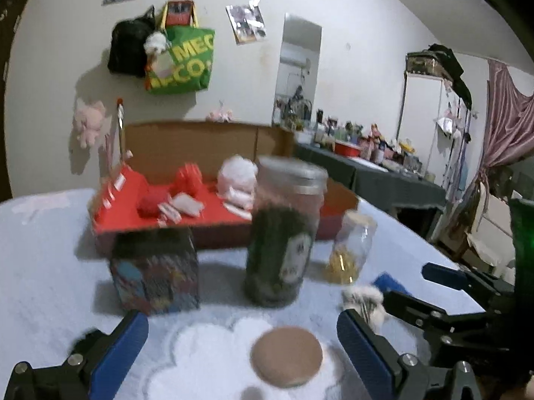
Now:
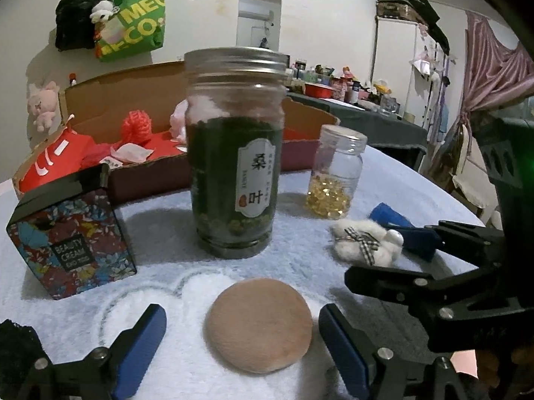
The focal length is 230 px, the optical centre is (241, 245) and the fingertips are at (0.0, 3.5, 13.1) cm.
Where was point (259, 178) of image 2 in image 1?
[298, 258]
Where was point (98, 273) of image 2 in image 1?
[171, 306]
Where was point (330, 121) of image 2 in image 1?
[352, 204]
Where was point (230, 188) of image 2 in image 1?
[277, 261]
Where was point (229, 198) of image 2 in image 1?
[276, 268]
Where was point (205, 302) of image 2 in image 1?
[250, 337]
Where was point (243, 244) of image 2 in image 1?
[279, 299]
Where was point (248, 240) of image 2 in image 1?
[283, 297]
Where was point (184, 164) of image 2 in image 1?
[238, 232]
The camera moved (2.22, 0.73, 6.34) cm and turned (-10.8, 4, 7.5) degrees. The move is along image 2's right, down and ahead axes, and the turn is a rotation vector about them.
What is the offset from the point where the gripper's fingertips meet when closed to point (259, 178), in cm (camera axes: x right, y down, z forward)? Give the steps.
Match in image 1: (298, 258)
Lens distortion: too large to triangulate
Depth by eye ≈ 12.0 cm
Right of the camera = (x - centre x) · depth / focal length = (259 - 241) · 12.0 / 230 = 0.9 cm
Down from the camera = (y - centre y) · depth / focal length = (178 - 245) · 12.0 / 230 = -3.5 cm
From the fingertips = (right, down, depth) - fingertips = (0.9, -3.5, 12.0) - (0.0, 3.5, 13.1) = (0.9, -7.0, -1.1) cm
If I closed now, would that point be between the fingertips? no
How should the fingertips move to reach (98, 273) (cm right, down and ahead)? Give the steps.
Match in image 1: (171, 306)
Lens distortion: too large to triangulate
Depth by eye ≈ 12.4 cm
Right of the camera ≈ -9.0 cm
Down from the camera ≈ 1.8 cm
From the fingertips = (right, down, depth) - fingertips = (-9.0, 1.8, 12.4) - (0.0, 3.5, 13.1) = (-9.0, -1.7, -0.7) cm
If I closed now, would that point be between the fingertips? no
